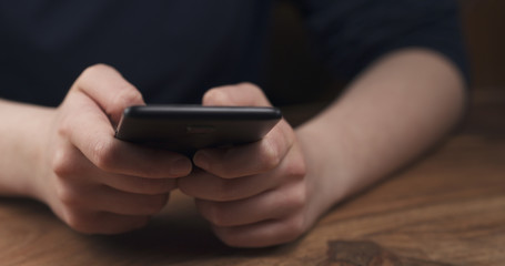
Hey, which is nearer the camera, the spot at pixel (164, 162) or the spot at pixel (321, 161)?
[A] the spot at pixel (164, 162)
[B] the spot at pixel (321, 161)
A
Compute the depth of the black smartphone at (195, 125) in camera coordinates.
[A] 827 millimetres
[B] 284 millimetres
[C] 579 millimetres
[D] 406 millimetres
D
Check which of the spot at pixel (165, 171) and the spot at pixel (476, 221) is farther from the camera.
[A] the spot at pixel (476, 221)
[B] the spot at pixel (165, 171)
A
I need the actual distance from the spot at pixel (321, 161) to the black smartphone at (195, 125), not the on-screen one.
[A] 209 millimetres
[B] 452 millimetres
A
